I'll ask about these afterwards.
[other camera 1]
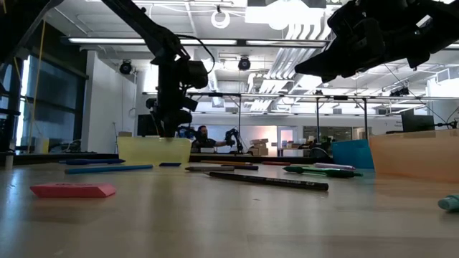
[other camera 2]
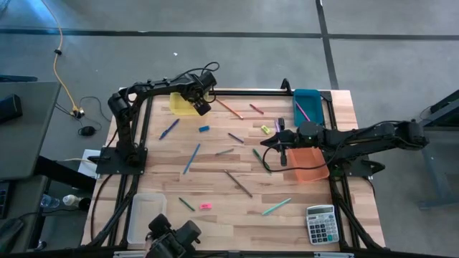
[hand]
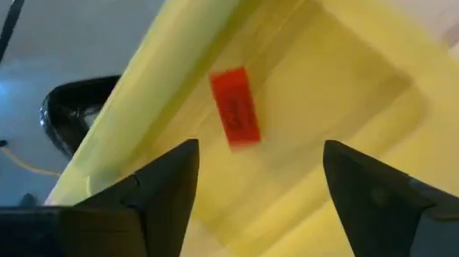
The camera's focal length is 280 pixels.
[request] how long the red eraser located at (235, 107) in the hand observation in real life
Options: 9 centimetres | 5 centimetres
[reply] 5 centimetres
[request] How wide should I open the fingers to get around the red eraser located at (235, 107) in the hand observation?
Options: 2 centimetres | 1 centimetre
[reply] 2 centimetres
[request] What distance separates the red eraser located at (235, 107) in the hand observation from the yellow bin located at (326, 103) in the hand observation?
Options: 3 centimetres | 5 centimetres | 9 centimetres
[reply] 5 centimetres
